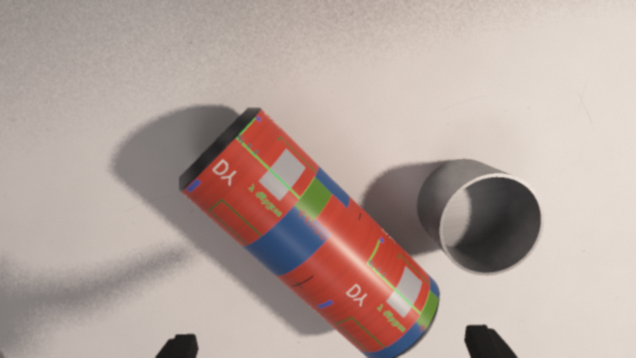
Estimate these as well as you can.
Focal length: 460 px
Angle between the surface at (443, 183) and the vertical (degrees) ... 1
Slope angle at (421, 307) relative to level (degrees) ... 35
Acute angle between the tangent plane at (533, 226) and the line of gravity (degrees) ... 1
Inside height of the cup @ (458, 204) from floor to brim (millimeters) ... 31
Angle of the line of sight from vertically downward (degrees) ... 14
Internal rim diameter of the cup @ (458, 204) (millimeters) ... 48
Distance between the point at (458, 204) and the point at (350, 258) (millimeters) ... 79
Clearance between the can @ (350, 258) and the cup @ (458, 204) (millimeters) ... 14
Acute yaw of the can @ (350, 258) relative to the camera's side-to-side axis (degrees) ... 46
